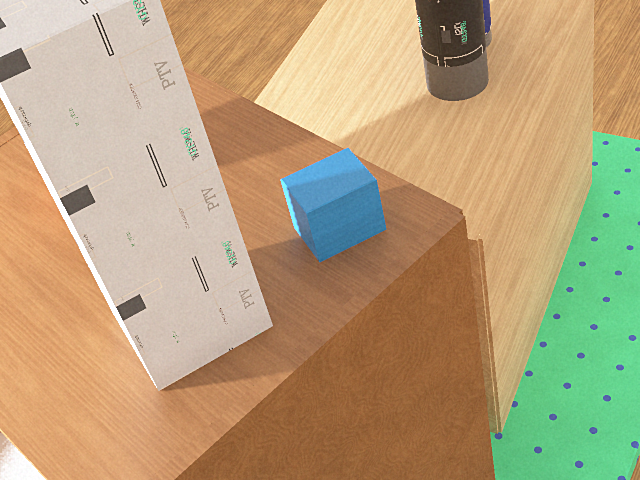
the block seen at (334, 204) observed depth = 21.2in
the surface at (329, 398) z-depth = 21.5in
nearer the camera, the surface at (620, 383) or the surface at (343, 382) = The surface at (343, 382)
the surface at (600, 127) depth (from camera) = 94.5in
camera-to-surface at (573, 150) distance = 42.5in
camera-to-surface at (310, 221) distance = 21.2in
